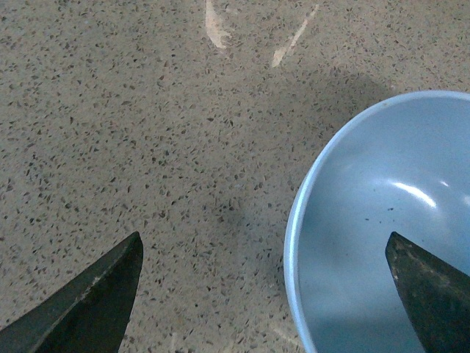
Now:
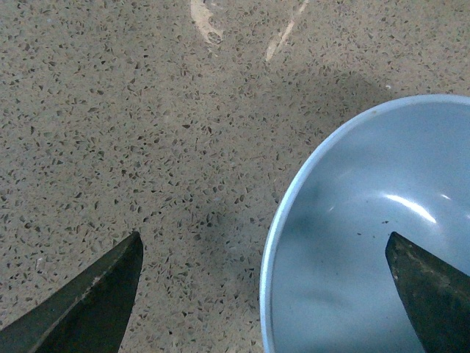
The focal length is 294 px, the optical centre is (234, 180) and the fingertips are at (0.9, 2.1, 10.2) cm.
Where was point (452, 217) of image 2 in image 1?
[452, 203]
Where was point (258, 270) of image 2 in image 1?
[275, 250]
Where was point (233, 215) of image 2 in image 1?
[252, 200]
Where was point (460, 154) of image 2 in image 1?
[459, 144]
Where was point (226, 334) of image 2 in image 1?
[246, 307]
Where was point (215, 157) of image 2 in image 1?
[236, 148]
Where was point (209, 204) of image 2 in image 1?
[231, 189]
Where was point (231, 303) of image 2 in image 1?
[251, 280]
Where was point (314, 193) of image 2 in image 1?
[327, 180]
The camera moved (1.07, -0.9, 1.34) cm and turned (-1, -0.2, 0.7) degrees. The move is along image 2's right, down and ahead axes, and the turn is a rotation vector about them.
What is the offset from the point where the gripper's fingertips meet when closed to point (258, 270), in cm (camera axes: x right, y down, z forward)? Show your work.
Match in image 1: (275, 250)
Lens distortion: small
Without the rotation = (275, 250) rotated by (1, 0.2, -0.7) degrees = (277, 244)
Shift in y = 244 - 270 = -26 px
Pixels from centre = 244 - 180 = 64 px
Depth = (focal length · move down - pixels from centre · move ahead) / shift = (294 · (-0.9) - 64 · 1.34) / (-26) = (-264.6 - 85.76) / (-26) = -350.36 / (-26) = 13.5 cm
Right of the camera = (x - centre x) · depth / focal length = (258 - 234) · 13.5 / 294 = 1.1 cm
Down from the camera = (y - centre y) · depth / focal length = (270 - 180) · 13.5 / 294 = 4.1 cm
From the fingertips = (right, down, depth) - fingertips = (1.1, 4.1, 13.5) - (0.9, 2.1, 10.2) = (0.2, 2.0, 3.3) cm
If I closed now, would that point be between the fingertips? no
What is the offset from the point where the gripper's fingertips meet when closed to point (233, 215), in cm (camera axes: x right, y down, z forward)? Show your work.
Match in image 1: (252, 200)
Lens distortion: small
Without the rotation = (252, 200) rotated by (1, 0.2, -0.7) degrees = (253, 195)
Shift in x = 253 - 233 = 20 px
Pixels from centre = 253 - 234 = 19 px
Depth = (focal length · move right - pixels from centre · move ahead) / shift = (294 · 1.07 - 19 · 1.34) / 20 = (314.58 - 25.46) / 20 = 289.12 / 20 = 14.5 cm
Right of the camera = (x - centre x) · depth / focal length = (233 - 234) · 14.5 / 294 = 0.0 cm
Down from the camera = (y - centre y) · depth / focal length = (215 - 180) · 14.5 / 294 = 1.7 cm
From the fingertips = (right, down, depth) - fingertips = (0.0, 1.7, 14.5) - (0.9, 2.1, 10.2) = (-0.9, -0.4, 4.3) cm
If I closed now, would that point be between the fingertips? no
